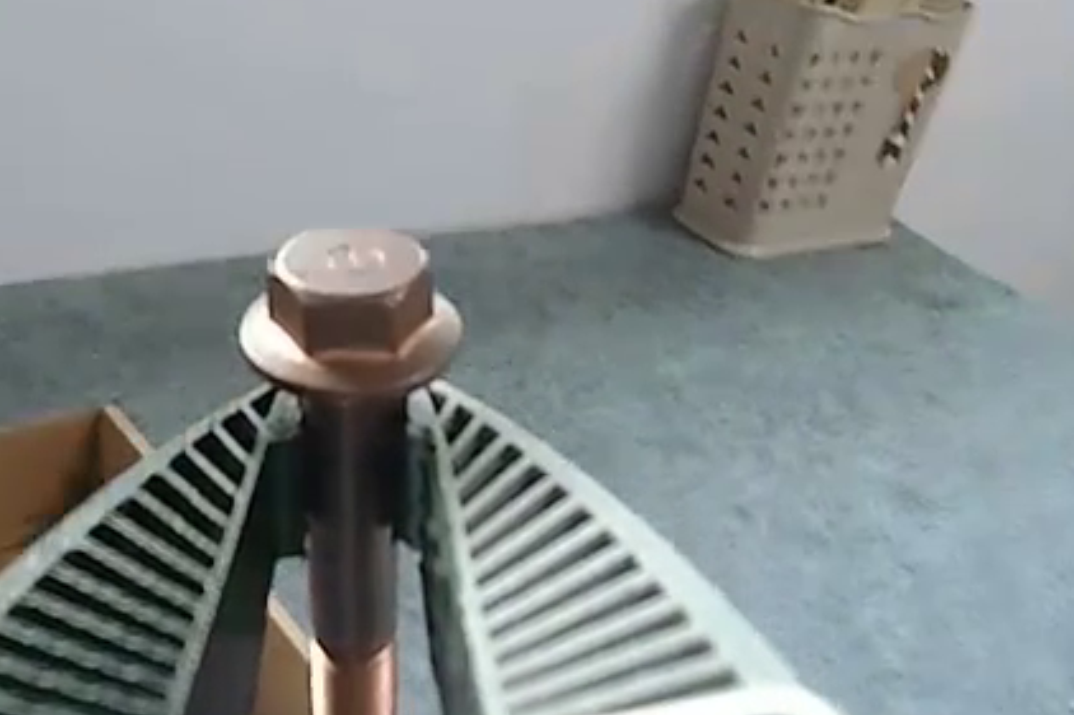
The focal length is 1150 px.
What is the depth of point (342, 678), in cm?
12.3
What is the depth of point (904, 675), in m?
0.392
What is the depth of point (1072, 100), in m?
0.875
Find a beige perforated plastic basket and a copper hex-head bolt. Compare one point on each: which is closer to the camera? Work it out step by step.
Beige perforated plastic basket: at (823, 100), depth ≈ 64.3 cm
Copper hex-head bolt: at (352, 329), depth ≈ 10.7 cm
Comparison: 10.7 < 64.3
Answer: copper hex-head bolt
